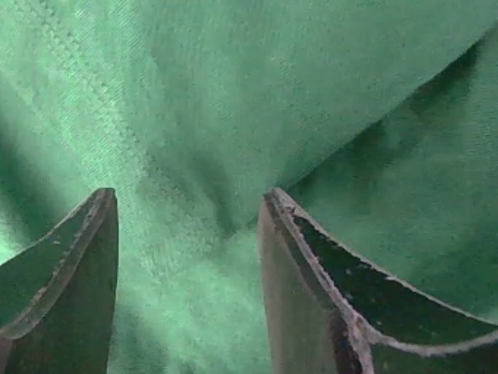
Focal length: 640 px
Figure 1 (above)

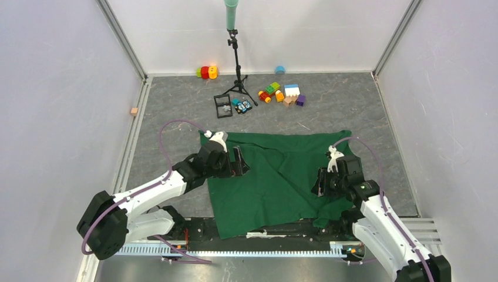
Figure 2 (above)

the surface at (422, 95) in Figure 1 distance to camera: 13.8 centimetres.
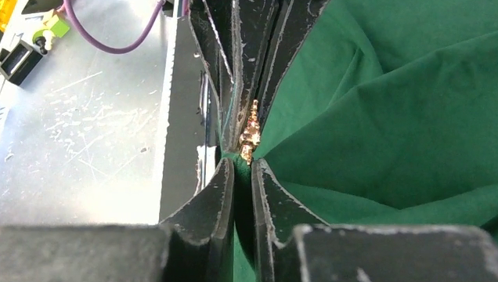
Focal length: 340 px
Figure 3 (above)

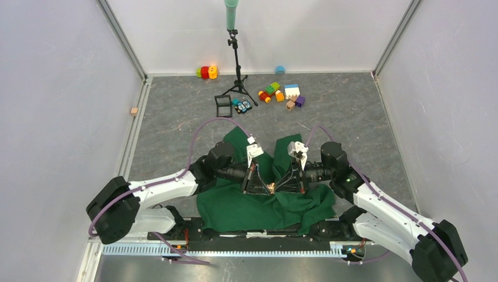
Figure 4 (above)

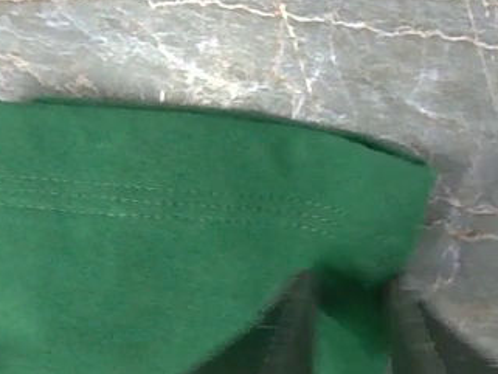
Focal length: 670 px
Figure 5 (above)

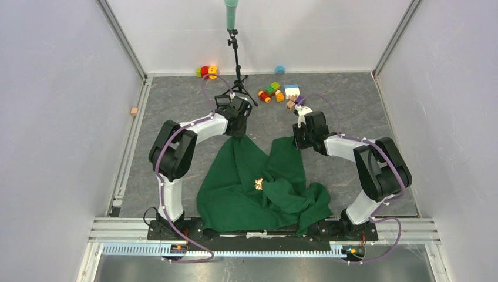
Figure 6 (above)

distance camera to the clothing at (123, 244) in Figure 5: 16.1 centimetres.
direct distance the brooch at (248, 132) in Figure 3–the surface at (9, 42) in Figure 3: 73.7 centimetres.
